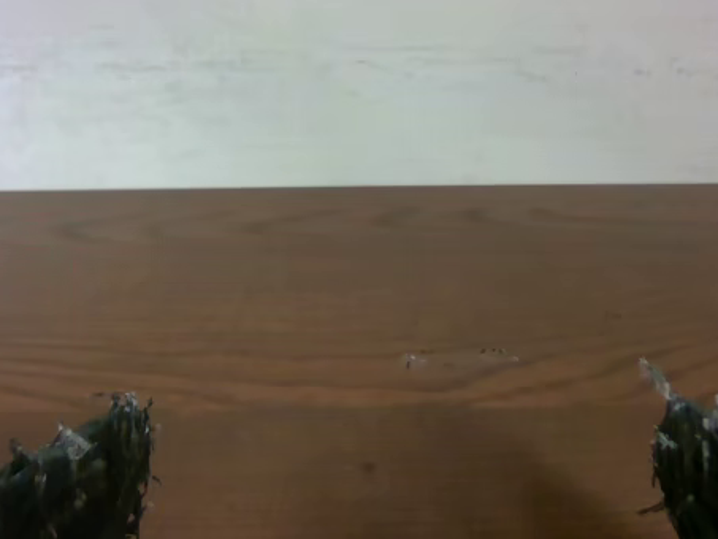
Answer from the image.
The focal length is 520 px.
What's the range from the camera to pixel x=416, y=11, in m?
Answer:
about 0.521 meters
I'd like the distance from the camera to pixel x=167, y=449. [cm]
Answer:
about 30.5 centimeters
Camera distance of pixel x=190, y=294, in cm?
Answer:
about 44.0 centimeters
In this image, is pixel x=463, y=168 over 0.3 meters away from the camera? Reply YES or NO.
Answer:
YES
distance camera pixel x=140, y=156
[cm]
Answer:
about 61.5 centimeters
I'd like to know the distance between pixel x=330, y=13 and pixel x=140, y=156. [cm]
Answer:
about 27.6 centimeters
